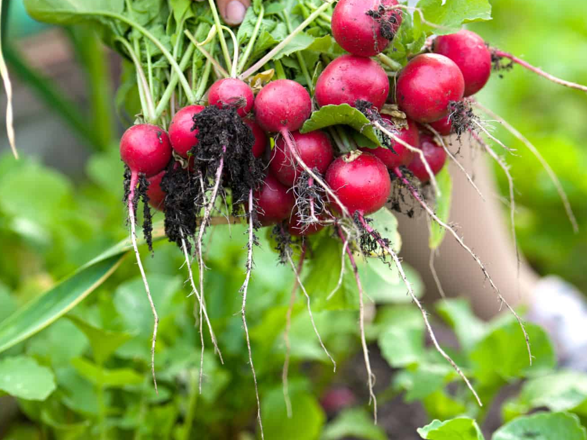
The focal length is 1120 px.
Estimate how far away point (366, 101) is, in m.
0.44
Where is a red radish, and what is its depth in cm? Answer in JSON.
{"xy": [352, 82], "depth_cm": 44.3}
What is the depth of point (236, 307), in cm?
62.2
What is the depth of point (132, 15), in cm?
49.1
